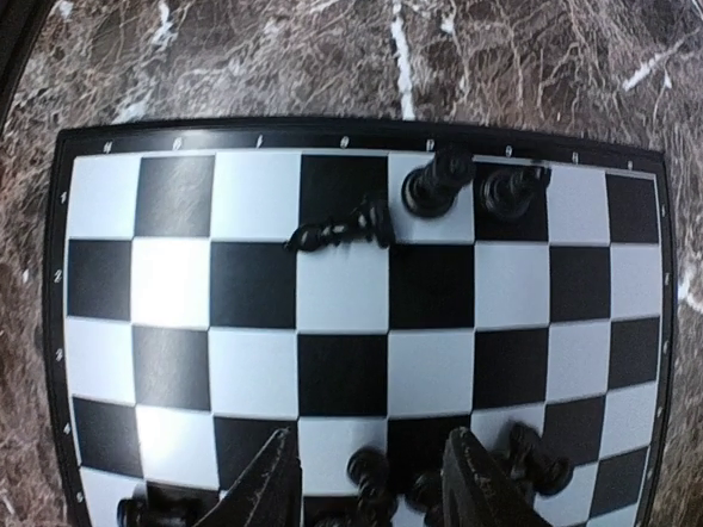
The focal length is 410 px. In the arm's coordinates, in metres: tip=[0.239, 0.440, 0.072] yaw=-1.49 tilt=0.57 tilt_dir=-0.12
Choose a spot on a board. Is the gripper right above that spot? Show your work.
Board: pixel (340, 372)
Going straight down, the gripper lands at: (357, 403)
Error right in the image ≈ -0.006 m
Error up in the image ≈ 0.013 m
Image right, in the arm's axes = (cos(yaw), sin(yaw)) = (cos(-1.49), sin(-1.49)) = (0.081, -0.997)
Image up, in the arm's axes = (-sin(yaw), cos(yaw)) = (0.997, 0.081)
Move = error right × image right + error up × image up = -0.006 × (0.081, -0.997) + 0.013 × (0.997, 0.081) = (0.012, 0.007) m
New position = tip + move = (0.239, 0.440) + (0.012, 0.007) = (0.251, 0.447) m
Length of the move = √(0.012² + 0.007²) = 0.014 m
Lined up (within 0.02 m)? 0.014 < 0.02, so yes
